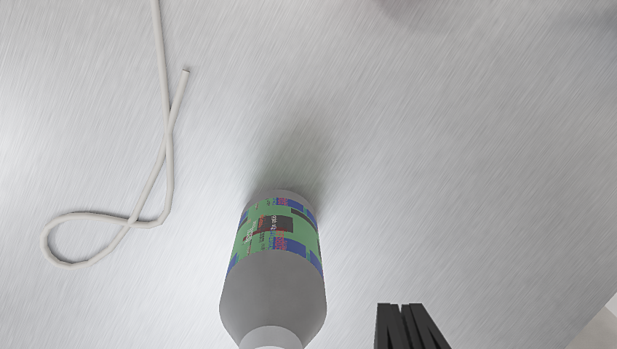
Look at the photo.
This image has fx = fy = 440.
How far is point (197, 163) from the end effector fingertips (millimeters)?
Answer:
233mm
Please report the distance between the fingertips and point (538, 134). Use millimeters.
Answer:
259mm
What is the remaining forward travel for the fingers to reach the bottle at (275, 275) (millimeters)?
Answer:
103mm
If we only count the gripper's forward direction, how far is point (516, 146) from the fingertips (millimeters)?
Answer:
216mm
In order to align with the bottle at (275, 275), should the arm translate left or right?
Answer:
left
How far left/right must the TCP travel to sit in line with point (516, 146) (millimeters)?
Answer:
right: 126mm
